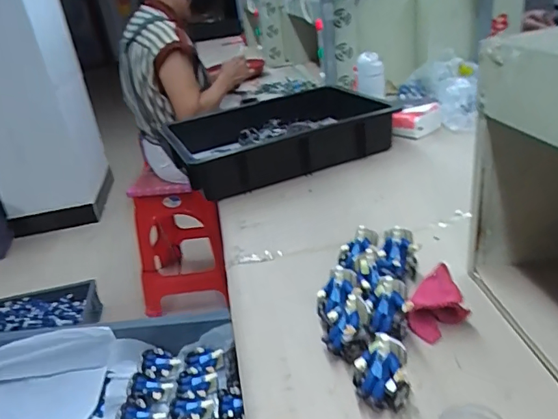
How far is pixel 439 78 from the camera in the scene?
137.0 centimetres

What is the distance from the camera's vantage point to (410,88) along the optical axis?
136.9 centimetres

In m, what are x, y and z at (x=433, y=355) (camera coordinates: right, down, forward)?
(0.157, 0.148, 0.489)

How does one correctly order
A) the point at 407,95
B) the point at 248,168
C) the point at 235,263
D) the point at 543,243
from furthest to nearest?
the point at 407,95
the point at 248,168
the point at 235,263
the point at 543,243

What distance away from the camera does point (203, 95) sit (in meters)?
1.68

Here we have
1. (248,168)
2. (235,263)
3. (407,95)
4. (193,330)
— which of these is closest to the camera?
(235,263)

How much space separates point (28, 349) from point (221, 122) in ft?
2.14

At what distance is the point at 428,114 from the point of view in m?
1.10

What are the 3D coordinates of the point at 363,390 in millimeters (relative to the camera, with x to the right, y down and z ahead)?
(77, 167, 443)

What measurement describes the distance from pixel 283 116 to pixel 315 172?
0.28 metres

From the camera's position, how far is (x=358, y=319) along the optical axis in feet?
1.62

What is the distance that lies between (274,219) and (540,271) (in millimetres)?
447

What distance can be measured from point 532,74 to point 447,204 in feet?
1.84

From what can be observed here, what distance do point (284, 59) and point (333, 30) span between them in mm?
1028

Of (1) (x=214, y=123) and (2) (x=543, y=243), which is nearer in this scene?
(2) (x=543, y=243)

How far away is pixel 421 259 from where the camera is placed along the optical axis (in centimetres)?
70.9

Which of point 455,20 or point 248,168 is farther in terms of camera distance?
point 455,20

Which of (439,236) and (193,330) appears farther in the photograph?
(193,330)

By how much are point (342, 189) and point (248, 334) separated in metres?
0.43

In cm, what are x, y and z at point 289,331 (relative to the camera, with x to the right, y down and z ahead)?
(1.2, 14.1, 55.7)

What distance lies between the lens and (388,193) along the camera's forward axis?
3.113 feet

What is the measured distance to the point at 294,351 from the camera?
526mm

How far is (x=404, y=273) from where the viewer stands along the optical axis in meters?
0.61
